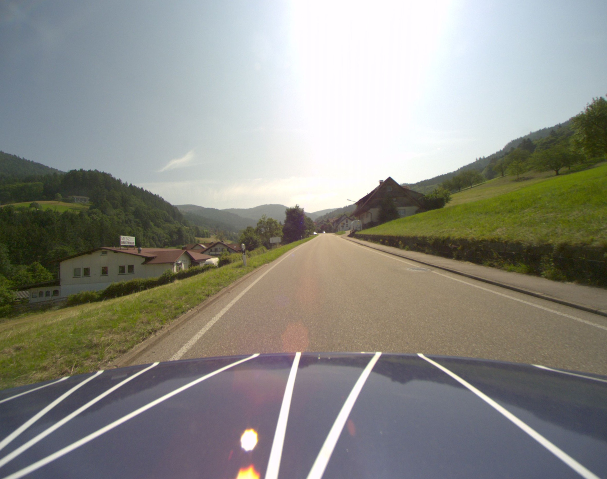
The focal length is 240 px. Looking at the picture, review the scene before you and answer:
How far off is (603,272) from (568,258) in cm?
76

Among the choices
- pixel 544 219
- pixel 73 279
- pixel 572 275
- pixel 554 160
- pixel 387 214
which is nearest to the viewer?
pixel 572 275

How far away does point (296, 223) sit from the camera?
71505mm

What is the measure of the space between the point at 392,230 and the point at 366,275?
13801mm

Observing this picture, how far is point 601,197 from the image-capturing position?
23.8ft

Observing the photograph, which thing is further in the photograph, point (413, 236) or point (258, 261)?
point (413, 236)

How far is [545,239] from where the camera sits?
675 cm

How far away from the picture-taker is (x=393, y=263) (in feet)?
37.2

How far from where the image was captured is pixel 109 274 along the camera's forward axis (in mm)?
36407

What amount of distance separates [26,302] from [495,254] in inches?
2320

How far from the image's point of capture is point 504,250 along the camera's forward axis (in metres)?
7.80

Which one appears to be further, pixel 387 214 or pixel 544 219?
pixel 387 214

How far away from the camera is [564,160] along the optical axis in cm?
6668

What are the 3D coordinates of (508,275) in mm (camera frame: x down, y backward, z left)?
(1099, -7342, -6219)

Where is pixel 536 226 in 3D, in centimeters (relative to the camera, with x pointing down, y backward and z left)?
(-41, -762, -735)

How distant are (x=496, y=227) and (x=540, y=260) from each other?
291cm

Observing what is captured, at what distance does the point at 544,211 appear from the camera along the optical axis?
8.38m

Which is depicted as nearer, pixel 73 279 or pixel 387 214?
pixel 73 279

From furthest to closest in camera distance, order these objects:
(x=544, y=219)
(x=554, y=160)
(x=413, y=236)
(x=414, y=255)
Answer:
(x=554, y=160) → (x=413, y=236) → (x=414, y=255) → (x=544, y=219)

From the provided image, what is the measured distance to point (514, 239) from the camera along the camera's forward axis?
25.2 feet

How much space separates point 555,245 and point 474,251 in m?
2.97

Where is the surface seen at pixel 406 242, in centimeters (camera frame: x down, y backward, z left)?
(16, -1630, -702)

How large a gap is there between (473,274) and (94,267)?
4745cm
